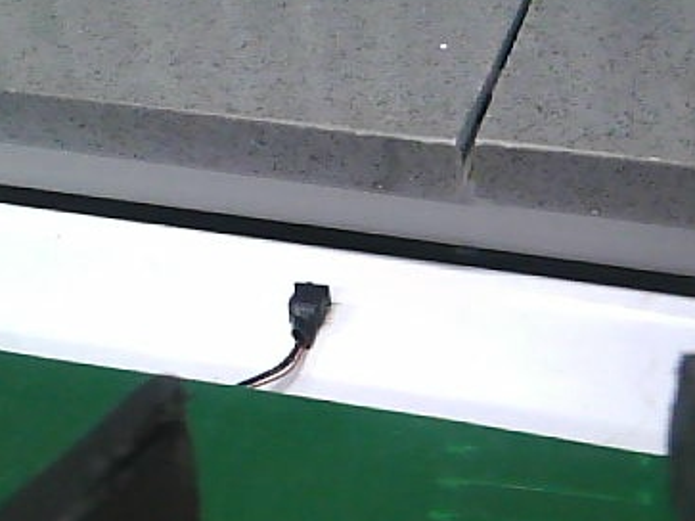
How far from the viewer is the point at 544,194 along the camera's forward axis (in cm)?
51.2

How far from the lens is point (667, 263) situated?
53.8cm

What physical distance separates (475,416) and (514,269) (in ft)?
0.39

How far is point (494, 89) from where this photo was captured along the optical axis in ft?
1.86

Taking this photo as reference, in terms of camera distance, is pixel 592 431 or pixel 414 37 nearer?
pixel 592 431

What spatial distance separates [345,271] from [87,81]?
19.5cm

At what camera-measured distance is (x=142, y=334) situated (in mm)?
548

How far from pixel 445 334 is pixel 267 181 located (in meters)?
0.14

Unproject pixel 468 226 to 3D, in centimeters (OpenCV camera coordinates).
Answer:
(7.2, -2.0, 55.9)

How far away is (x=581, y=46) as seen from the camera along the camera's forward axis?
0.58 metres

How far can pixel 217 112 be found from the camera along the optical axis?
54.5 cm

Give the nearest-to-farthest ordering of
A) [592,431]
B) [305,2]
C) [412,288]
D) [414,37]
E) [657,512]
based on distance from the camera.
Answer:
1. [657,512]
2. [592,431]
3. [412,288]
4. [414,37]
5. [305,2]

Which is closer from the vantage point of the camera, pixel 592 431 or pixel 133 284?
pixel 592 431

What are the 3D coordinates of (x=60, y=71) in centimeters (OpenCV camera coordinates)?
(-17.8, -11.8, 59.5)

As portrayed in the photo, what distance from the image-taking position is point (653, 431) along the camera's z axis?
1.531ft

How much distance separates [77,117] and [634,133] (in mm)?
328

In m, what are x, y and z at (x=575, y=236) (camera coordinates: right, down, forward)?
(0.132, -0.014, 0.541)

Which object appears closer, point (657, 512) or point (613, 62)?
point (657, 512)

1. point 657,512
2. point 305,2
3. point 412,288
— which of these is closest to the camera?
point 657,512

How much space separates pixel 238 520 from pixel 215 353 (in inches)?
6.91

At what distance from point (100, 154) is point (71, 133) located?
2.1 centimetres

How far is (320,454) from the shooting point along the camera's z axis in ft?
1.26

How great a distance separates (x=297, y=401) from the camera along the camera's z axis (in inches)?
15.91
